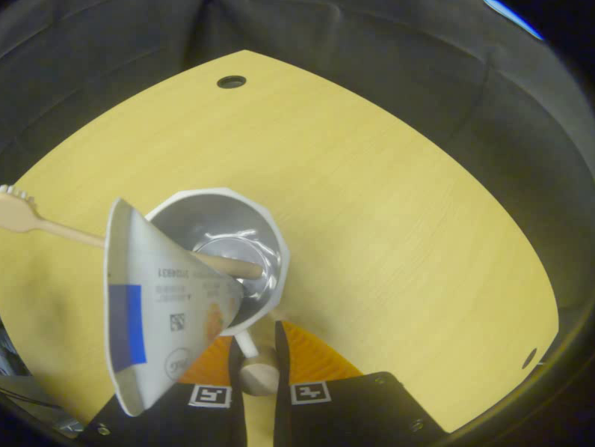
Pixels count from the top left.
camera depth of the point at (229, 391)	2.6 in
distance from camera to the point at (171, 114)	13.3 in
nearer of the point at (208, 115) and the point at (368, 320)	the point at (368, 320)
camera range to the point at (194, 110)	13.6 in
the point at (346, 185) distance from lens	11.9 in
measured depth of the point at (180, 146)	12.2 in
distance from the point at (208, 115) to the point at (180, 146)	3.4 in
